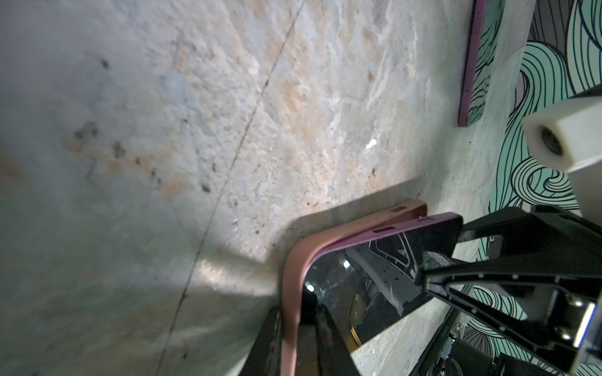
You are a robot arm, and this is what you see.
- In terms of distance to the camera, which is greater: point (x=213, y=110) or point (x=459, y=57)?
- Point (x=459, y=57)
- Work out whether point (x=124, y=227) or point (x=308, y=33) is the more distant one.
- Point (x=308, y=33)
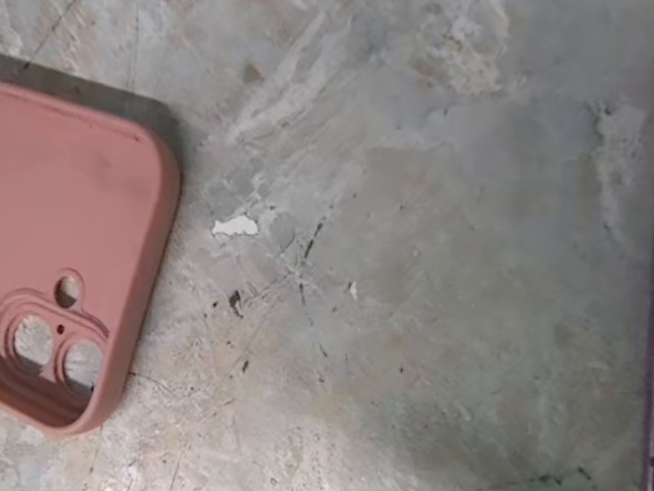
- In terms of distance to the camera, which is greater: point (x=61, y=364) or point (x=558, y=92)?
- Point (x=61, y=364)
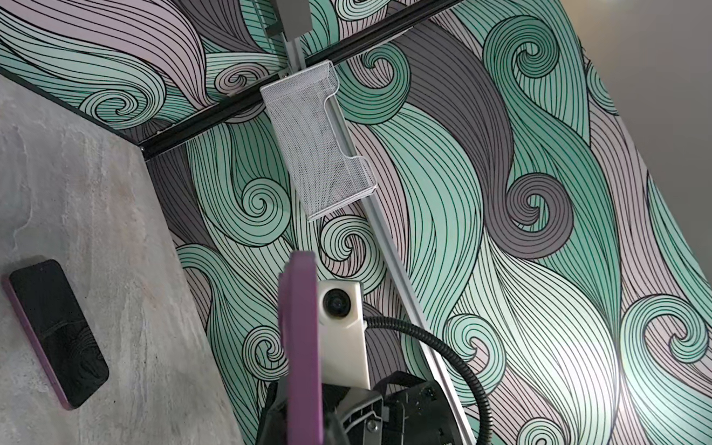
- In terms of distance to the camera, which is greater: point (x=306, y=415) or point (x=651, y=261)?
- Point (x=651, y=261)
